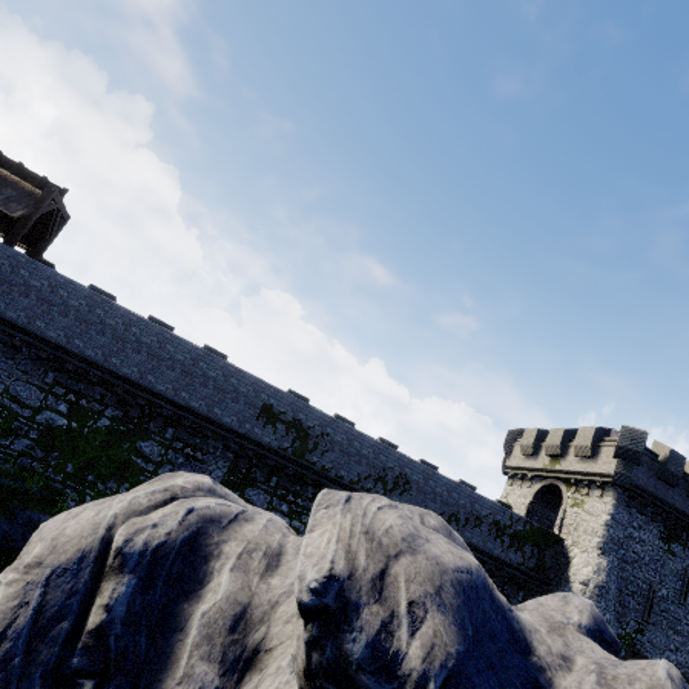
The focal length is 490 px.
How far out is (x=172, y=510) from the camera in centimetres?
374

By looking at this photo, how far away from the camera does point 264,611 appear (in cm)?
336

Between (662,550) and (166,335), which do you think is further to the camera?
(662,550)

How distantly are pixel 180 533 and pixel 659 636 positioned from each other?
100ft

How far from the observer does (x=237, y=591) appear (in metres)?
3.42

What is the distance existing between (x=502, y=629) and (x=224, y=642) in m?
1.86

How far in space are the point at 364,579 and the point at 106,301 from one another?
21.6 meters

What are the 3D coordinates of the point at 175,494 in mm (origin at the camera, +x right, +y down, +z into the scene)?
(-1361, 1249, 4099)

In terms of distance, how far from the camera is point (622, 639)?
23.2 meters

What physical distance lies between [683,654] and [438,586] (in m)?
32.0

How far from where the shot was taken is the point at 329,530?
2.71 meters

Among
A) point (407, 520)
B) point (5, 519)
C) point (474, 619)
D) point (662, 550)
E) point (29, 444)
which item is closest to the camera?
point (474, 619)

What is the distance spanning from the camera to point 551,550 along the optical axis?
2583 cm

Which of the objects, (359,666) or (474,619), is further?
(474,619)

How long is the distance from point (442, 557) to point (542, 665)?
1.16m

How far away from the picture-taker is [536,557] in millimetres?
25441

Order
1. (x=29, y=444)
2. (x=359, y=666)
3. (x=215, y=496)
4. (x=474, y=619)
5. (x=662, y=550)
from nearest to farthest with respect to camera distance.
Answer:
(x=359, y=666)
(x=474, y=619)
(x=215, y=496)
(x=29, y=444)
(x=662, y=550)

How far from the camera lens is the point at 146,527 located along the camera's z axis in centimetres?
351

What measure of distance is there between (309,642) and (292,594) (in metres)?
1.22

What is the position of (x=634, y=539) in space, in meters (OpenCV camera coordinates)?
(15.61, 10.54, 24.54)

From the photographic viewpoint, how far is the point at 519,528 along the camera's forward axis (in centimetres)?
2545

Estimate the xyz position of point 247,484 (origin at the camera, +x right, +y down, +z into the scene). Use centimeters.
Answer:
(-425, 637, 2223)

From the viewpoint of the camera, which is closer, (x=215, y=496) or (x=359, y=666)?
(x=359, y=666)
